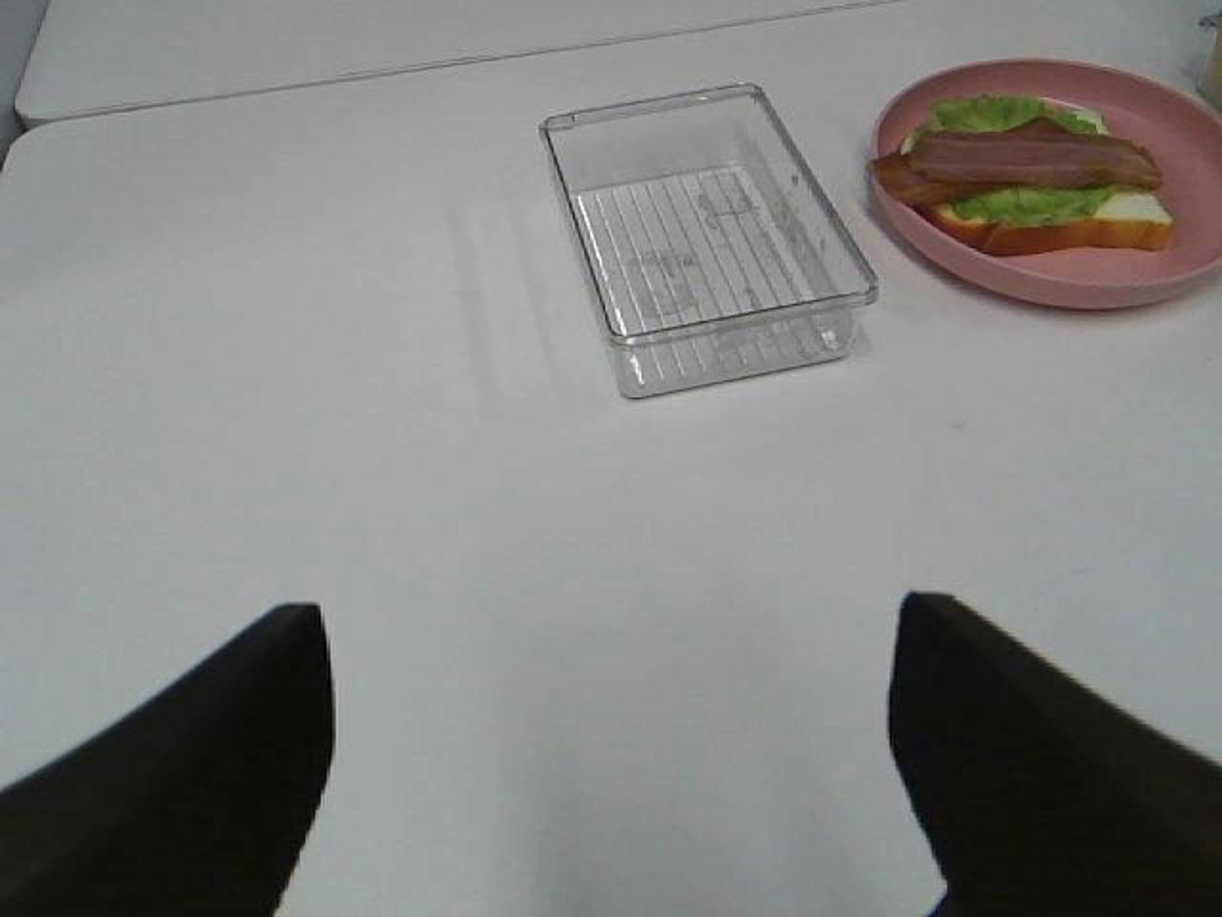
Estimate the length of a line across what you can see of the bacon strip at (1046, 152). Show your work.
Physical size ~ 12.9 cm
Edge pixels: (915, 148), (1148, 156)
Size in the image = sqrt((1148 - 915)**2 + (156 - 148)**2) = 233 px
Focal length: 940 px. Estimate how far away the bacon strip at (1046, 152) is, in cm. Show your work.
Depth = focal length * physical size / size in the image = 940 * 12.9 / 233 = 52.0 cm
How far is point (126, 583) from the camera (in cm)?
41.1
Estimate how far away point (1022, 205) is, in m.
0.517
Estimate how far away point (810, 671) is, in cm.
37.5
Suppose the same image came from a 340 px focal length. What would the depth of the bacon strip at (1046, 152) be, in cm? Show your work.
Depth = focal length * physical size / size in the image = 340 * 12.9 / 233 = 18.8 cm
